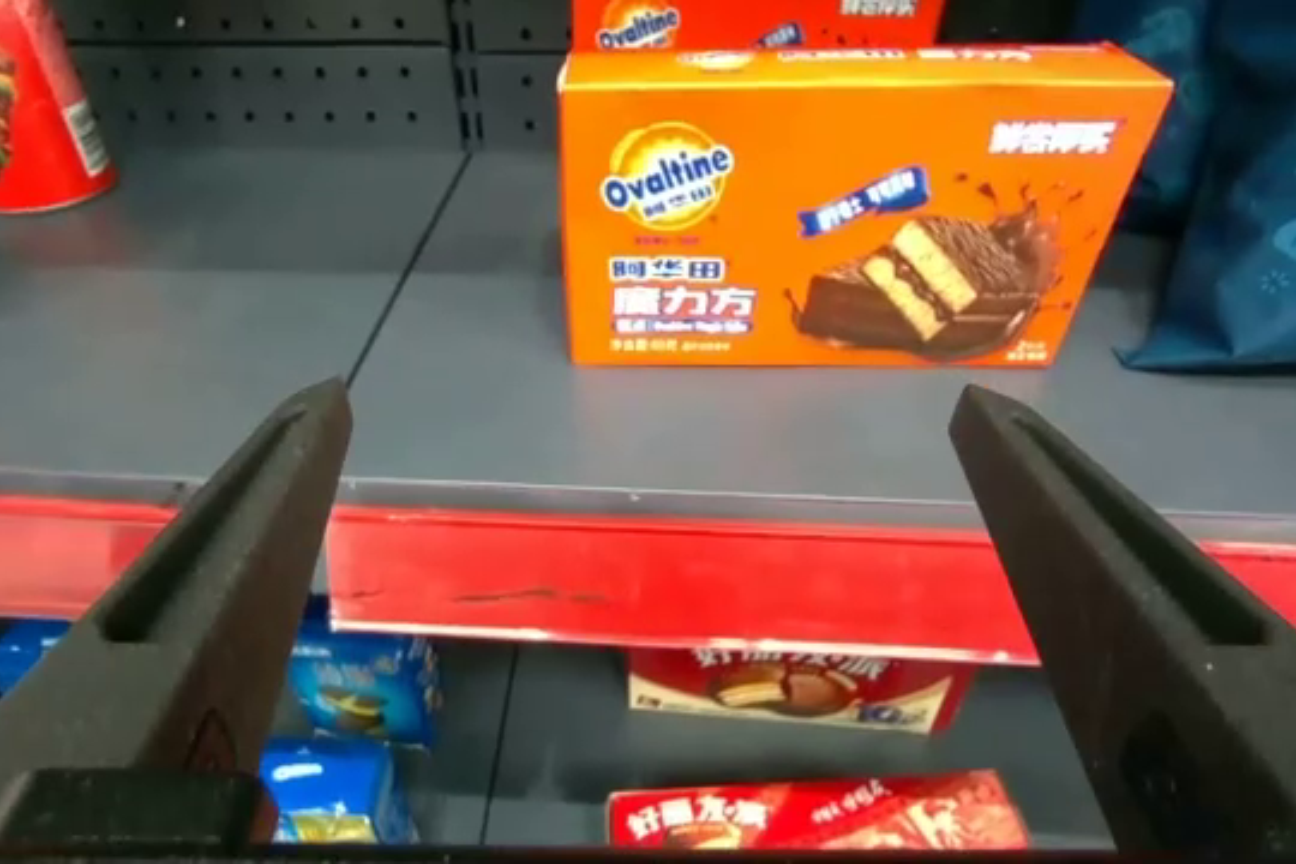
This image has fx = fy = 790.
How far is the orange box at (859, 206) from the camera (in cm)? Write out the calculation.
Physical span ≈ 17.8 cm
Opposite edges: (562, 206), (1117, 206)
Apparent span = 1117 − 562 = 555 px
Distance from the camera = focal length × physical span / apparent span = 790 × 17.8 / 555 = 25.3 cm
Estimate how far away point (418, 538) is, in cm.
24.1
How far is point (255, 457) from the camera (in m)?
0.100
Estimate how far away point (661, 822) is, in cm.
46.5
